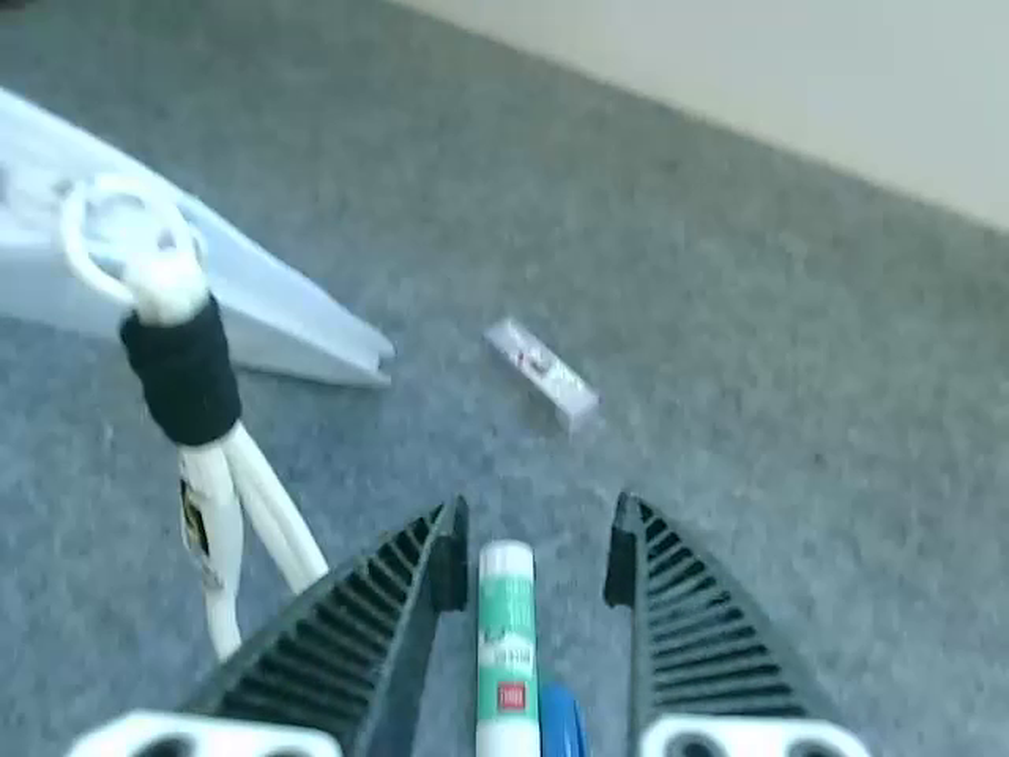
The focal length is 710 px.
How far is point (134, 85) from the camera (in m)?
0.463
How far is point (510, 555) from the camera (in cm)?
24.6
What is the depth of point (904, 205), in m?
0.409
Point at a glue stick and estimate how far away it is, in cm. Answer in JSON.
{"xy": [505, 633], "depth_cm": 22.9}
